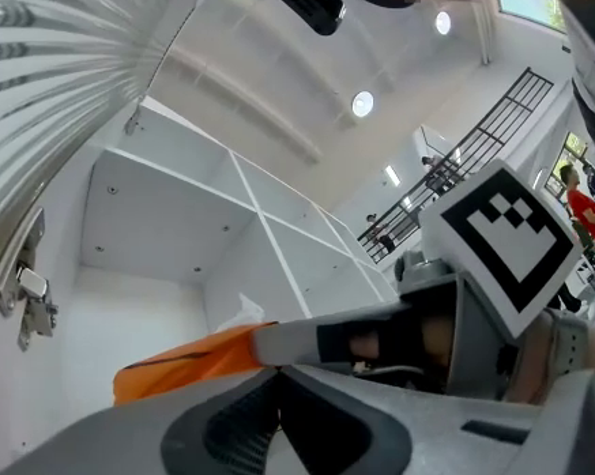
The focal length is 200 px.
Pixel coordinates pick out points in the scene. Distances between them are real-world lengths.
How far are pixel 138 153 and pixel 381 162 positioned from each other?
5.666 m

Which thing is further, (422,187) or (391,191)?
(391,191)

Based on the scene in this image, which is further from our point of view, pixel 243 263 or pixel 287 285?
pixel 243 263

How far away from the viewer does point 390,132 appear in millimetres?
4485

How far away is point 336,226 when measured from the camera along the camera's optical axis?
1016 mm

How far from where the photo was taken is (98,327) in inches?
8.86

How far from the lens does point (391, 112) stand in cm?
410.0

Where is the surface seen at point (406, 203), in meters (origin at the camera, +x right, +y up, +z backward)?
(2.374, 0.778, -4.321)

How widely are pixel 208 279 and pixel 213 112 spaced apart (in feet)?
12.669

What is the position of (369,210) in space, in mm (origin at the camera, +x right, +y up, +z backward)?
(2002, 777, -5675)

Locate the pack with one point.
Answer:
(185,366)

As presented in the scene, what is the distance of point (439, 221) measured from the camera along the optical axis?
0.089 meters

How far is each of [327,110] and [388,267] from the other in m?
3.371

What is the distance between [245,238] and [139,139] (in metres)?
0.409

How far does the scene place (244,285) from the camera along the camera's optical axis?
13.50 inches

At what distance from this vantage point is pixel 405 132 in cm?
460.2

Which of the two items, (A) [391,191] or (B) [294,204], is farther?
(A) [391,191]

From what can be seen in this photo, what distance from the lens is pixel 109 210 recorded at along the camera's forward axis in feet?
0.783
